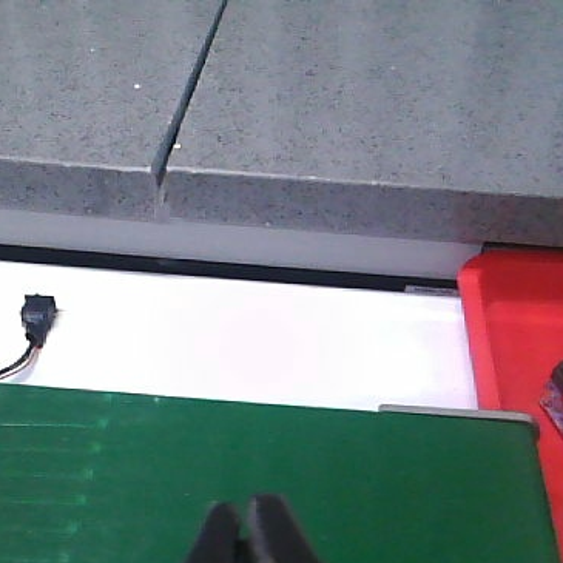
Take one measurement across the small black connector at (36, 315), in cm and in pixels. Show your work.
True span ≈ 3.3 cm
Endpoints: (29, 342), (43, 296)
Apparent span = √((43 - 29)² + (342 - 296)²) = 48 px
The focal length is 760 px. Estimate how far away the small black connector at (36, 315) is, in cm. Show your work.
Distance from the camera = focal length × true span / apparent span = 760 × 3.3 / 48 = 52.2 cm
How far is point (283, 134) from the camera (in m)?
0.52
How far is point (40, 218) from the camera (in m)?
0.55
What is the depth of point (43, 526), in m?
0.34
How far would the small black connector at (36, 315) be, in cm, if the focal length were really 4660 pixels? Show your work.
Distance from the camera = focal length × true span / apparent span = 4660 × 3.3 / 48 = 320.4 cm
